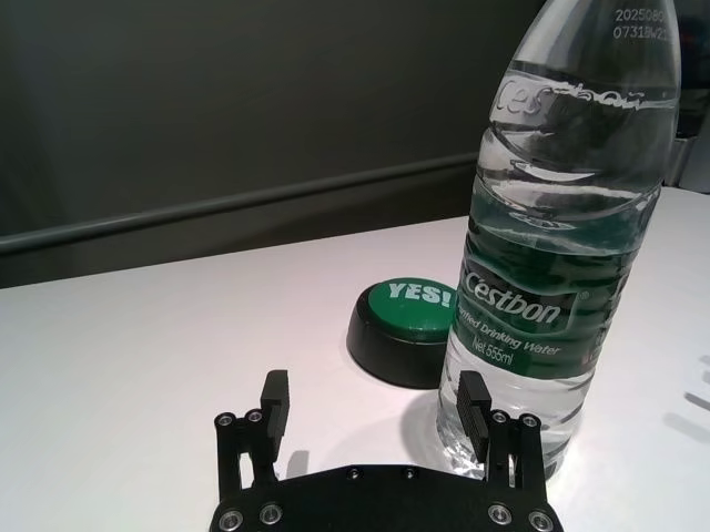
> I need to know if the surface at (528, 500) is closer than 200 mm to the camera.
Yes
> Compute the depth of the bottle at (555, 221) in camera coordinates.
About 137 mm
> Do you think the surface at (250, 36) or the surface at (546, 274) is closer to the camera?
The surface at (546, 274)
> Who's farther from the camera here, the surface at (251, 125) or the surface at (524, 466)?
The surface at (251, 125)
